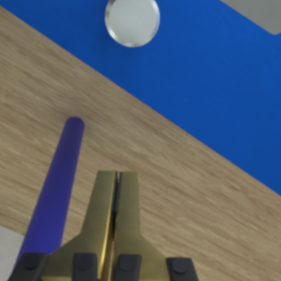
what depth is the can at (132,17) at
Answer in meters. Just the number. 0.293
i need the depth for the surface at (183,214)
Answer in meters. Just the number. 1.712
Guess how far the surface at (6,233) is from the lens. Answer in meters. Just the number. 1.619
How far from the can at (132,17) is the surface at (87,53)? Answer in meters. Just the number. 0.156
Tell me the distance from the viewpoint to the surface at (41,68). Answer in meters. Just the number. 1.307
